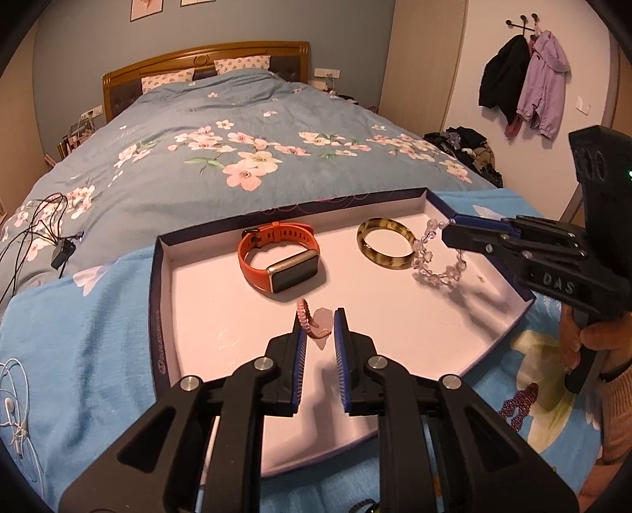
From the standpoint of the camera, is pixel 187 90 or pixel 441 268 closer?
pixel 441 268

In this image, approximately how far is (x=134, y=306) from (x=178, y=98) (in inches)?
63.08

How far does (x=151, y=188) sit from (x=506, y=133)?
6.027 feet

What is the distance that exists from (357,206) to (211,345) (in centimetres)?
18.6

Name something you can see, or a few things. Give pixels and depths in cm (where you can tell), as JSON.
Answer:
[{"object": "pink braided cord bracelet", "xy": [306, 322]}, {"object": "shallow tray", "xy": [156, 316], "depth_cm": 13.1}, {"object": "light blue flowered blanket", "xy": [79, 343]}]

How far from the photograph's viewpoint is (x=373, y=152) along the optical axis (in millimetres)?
645

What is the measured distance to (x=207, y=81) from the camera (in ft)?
4.137

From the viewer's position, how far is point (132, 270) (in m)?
0.176

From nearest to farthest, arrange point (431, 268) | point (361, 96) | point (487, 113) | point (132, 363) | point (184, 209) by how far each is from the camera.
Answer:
point (132, 363) → point (431, 268) → point (184, 209) → point (487, 113) → point (361, 96)

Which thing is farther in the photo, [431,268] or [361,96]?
[361,96]

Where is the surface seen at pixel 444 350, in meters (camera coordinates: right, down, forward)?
(0.096, 0.073, 0.158)

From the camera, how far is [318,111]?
0.987m

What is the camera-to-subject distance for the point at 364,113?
3.332 ft

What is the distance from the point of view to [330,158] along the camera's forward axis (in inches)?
21.76

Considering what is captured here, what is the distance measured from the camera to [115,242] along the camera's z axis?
0.277m

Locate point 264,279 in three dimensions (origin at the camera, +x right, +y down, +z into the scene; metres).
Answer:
(-0.039, 0.018, 0.170)

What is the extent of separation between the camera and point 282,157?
0.495m

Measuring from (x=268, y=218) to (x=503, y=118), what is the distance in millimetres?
1779
